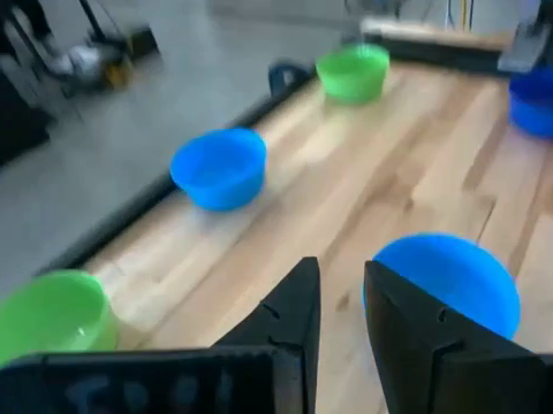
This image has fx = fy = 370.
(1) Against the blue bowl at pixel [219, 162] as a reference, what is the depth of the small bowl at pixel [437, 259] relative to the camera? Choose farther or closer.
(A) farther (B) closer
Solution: (B)
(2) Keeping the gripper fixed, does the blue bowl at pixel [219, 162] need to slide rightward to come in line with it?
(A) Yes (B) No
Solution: (A)
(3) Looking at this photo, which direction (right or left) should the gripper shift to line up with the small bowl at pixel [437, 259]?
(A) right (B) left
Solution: (A)
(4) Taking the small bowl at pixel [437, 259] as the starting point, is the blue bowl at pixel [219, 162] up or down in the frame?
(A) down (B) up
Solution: (B)
